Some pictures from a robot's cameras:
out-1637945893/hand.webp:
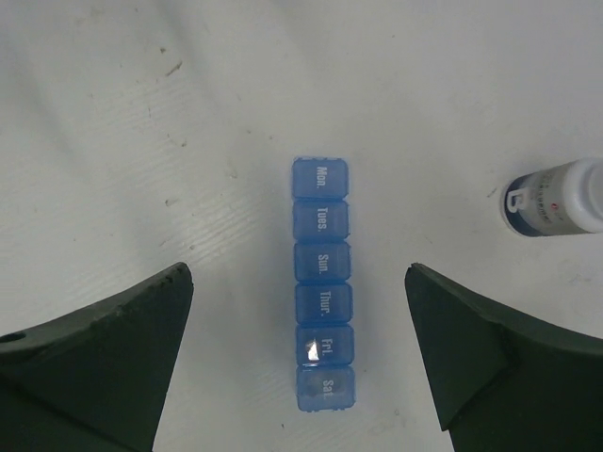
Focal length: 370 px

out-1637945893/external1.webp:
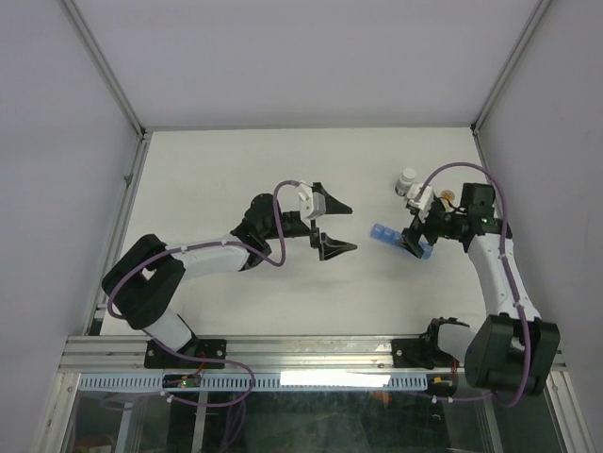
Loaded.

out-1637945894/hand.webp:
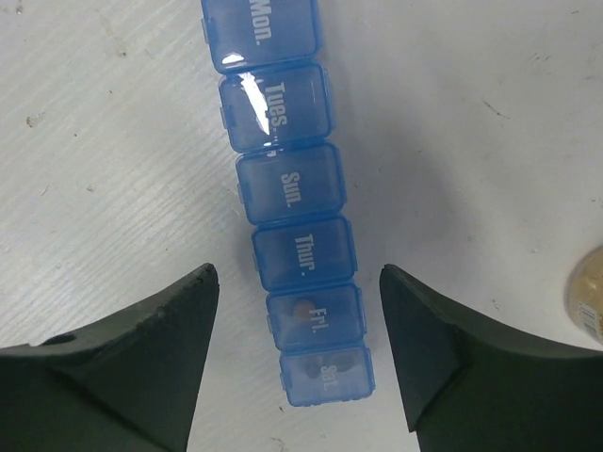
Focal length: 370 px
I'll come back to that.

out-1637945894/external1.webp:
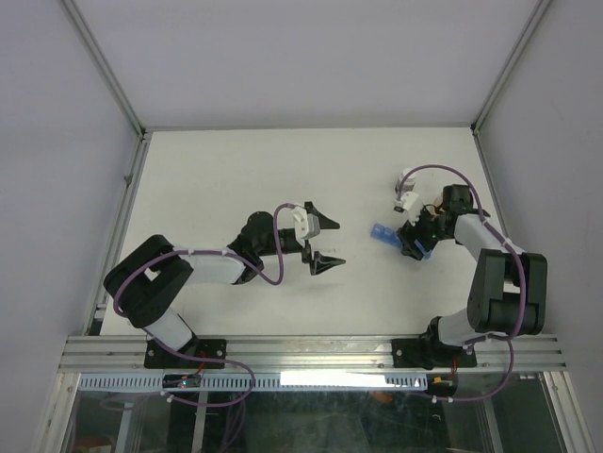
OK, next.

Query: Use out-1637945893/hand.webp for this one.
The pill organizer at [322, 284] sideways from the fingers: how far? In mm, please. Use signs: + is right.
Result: 15
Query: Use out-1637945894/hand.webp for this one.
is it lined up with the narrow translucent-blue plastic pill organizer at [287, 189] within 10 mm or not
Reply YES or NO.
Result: NO.
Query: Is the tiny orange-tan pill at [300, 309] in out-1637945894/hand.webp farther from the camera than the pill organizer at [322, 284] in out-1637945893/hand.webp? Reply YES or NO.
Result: NO.
